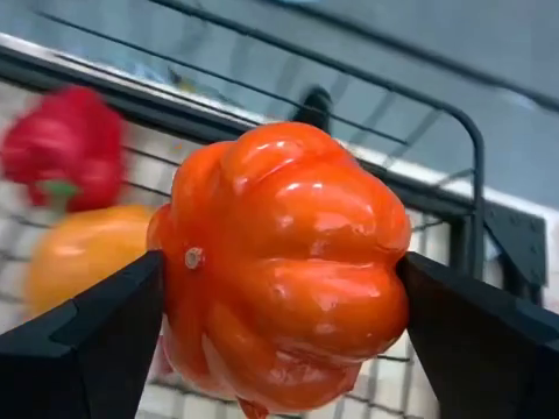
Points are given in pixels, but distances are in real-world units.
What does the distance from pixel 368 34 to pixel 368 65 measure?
0.156 metres

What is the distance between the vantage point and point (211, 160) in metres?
0.103

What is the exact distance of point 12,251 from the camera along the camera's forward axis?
0.244 metres

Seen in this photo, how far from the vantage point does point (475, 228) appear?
32.3 centimetres

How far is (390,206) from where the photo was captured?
95 mm

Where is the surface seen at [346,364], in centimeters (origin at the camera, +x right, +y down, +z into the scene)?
(1.6, 3.6, 9.0)

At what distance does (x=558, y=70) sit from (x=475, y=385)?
7.189 feet

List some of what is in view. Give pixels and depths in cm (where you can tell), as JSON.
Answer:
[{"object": "orange fruit", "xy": [93, 274]}, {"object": "red pepper", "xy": [59, 146], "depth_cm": 19.9}, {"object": "orange pumpkin", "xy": [278, 262], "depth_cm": 8.4}]

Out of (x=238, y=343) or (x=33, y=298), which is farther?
(x=33, y=298)

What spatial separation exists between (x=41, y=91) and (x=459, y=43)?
180.0cm

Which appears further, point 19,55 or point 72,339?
point 19,55

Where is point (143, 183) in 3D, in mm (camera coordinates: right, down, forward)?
(-103, -20, 282)

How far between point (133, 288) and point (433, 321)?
0.222ft

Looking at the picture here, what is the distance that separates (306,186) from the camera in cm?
8.6

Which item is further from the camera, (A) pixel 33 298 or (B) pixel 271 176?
(A) pixel 33 298

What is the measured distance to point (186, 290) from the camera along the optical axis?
3.78 inches

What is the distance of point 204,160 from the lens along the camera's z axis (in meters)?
0.104

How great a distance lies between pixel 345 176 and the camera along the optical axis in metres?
0.091
